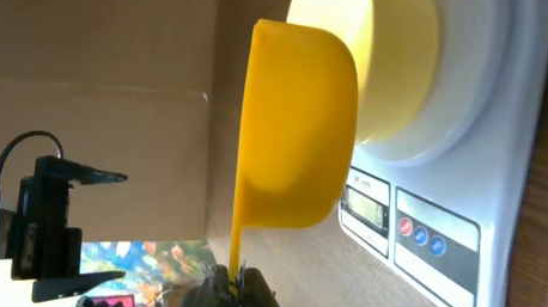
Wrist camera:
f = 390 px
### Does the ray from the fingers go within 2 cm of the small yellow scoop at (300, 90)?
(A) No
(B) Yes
A

